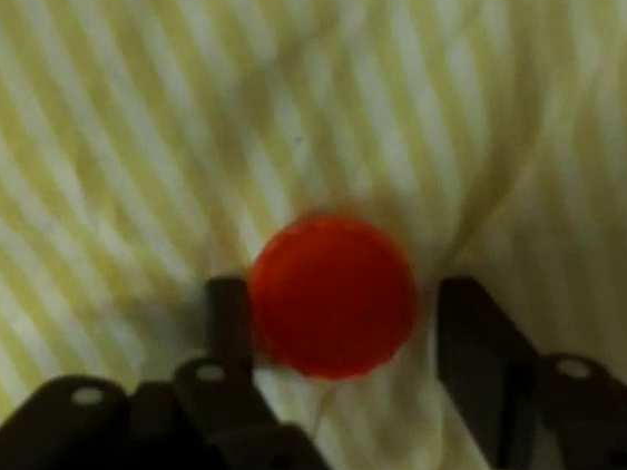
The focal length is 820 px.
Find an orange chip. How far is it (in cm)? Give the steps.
Position in the image: (334, 296)
Endpoints: (248, 297), (421, 297)
Size in pixels = 421 − 248 = 173 px
Real size ≈ 3.2 cm
Depth = focal length × real size ÷ size in pixels = 820 × 3.2 ÷ 173 = 15.2 cm
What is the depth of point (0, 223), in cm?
14.6
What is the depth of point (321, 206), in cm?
14.7
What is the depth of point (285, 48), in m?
0.138
